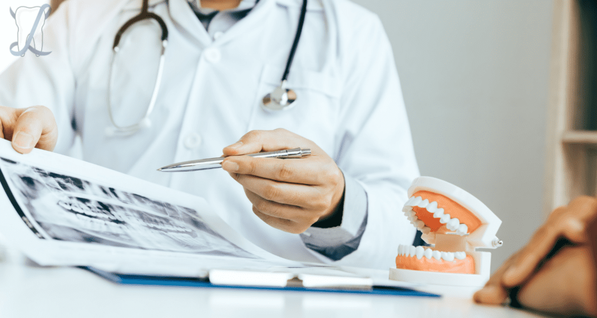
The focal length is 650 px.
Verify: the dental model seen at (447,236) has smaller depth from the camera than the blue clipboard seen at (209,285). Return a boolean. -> False
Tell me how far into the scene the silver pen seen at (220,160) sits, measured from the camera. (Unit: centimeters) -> 57.7 centimeters.
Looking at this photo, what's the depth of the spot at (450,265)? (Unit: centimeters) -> 55.5 centimeters.
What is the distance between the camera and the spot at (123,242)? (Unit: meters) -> 0.564 meters.
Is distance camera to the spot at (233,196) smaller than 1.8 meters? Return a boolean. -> True
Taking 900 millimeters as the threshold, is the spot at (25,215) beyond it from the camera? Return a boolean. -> False
